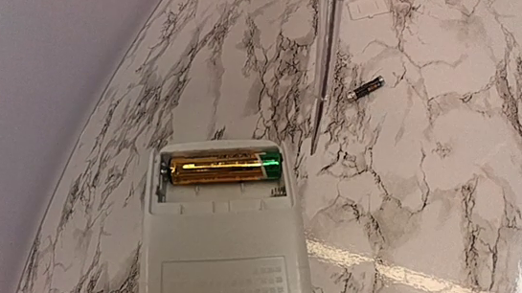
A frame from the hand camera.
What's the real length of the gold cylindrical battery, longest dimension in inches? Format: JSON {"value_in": 1.7}
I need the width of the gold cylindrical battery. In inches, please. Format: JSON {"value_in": 0.5}
